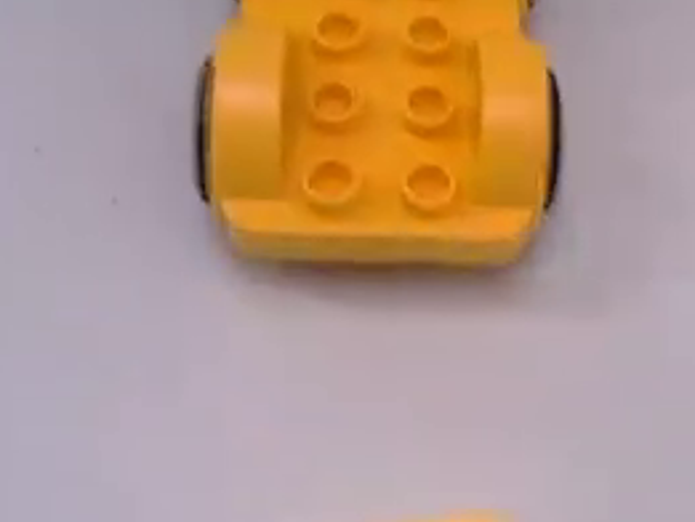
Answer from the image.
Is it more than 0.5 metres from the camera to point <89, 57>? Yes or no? No.
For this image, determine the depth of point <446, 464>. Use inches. 6.8
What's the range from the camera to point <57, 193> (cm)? 19.8
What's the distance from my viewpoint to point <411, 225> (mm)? 171
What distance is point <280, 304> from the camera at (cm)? 18.6
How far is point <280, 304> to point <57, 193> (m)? 0.048
